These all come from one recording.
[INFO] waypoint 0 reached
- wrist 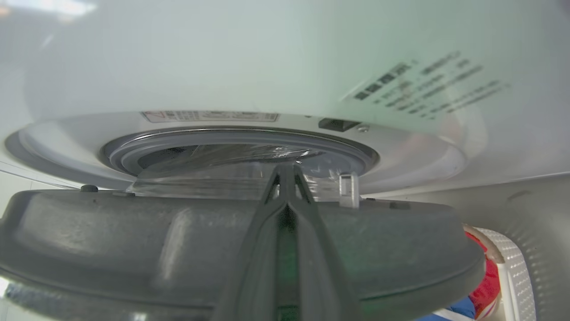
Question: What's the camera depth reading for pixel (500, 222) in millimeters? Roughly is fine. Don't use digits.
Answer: four hundred sixteen millimetres

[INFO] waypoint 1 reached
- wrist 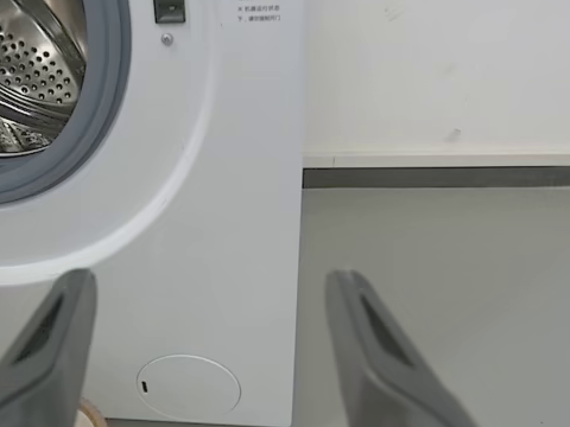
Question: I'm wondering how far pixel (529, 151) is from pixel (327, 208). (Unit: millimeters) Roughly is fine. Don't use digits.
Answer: three hundred seventy-eight millimetres

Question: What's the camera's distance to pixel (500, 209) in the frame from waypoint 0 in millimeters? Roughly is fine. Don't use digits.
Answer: four hundred sixteen millimetres

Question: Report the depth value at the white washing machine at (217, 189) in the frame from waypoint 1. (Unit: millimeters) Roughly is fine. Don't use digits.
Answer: four hundred eighty-three millimetres

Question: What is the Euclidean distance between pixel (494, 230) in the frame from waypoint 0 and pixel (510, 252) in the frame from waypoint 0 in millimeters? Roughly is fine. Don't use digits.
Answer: eighty-seven millimetres

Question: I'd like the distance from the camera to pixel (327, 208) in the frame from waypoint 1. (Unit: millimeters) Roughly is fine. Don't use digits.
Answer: one thousand one hundred twenty-three millimetres

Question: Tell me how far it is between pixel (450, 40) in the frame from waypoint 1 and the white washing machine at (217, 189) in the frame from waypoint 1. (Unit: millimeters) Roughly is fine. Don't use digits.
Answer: six hundred ninety-four millimetres

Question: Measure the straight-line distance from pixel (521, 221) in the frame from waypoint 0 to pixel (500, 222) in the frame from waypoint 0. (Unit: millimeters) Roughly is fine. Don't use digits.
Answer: thirty-four millimetres

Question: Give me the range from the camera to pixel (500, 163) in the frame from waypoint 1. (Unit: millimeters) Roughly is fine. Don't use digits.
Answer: one thousand one hundred forty-six millimetres

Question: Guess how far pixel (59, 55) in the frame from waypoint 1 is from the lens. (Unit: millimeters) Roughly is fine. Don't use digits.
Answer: eight hundred seventeen millimetres

